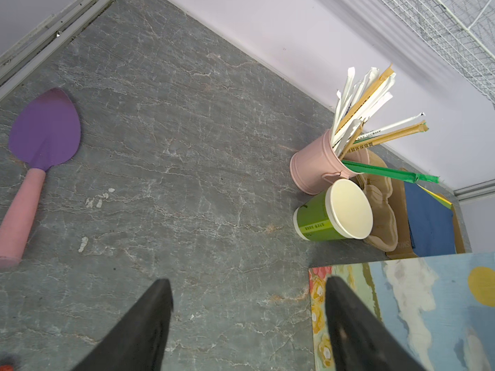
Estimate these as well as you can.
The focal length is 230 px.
Sweeping your gaze down the frame from its upper edge, which would you notice first, the green paper cup @ (317, 222) or the purple trowel @ (44, 130)?
Answer: the purple trowel
From the camera's view, can you rule out the purple trowel @ (44, 130) being to the left of the green paper cup @ (317, 222)?
Answer: no
Which side of the photo, bottom or top, should a crop start from so that the purple trowel @ (44, 130) disappears before the green paper cup @ (317, 222)?
Answer: top
From the camera's view, which side of the purple trowel @ (44, 130) faces away from the green paper cup @ (317, 222), right or left, so a sideways reach there won't hit the green paper cup @ (317, 222)?
Answer: left
